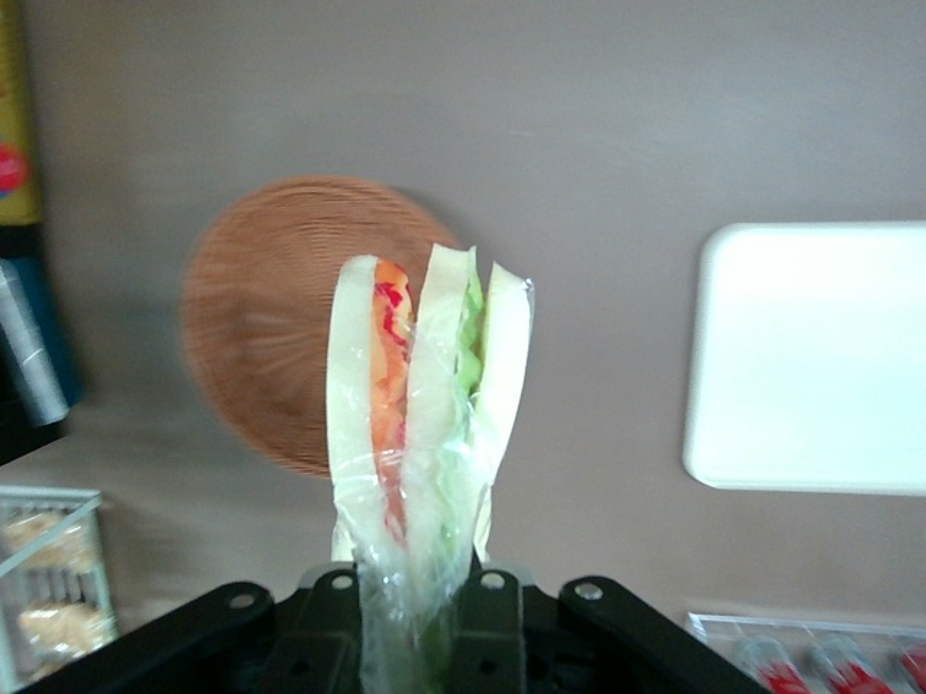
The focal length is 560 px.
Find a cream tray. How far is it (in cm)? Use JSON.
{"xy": [818, 356], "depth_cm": 54.0}
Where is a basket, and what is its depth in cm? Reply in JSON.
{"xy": [266, 326], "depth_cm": 57.5}
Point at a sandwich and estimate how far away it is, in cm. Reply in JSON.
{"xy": [420, 420], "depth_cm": 13.3}
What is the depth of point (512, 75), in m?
0.500
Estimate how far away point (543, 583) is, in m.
0.642
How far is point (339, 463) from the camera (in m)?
0.129
